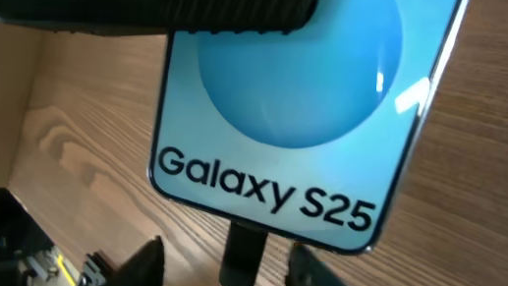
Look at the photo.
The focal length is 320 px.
To center the phone on the gripper's axis, what sideways and vertical motion is required in centimeters? Round it.
Right: 2cm, up: 5cm
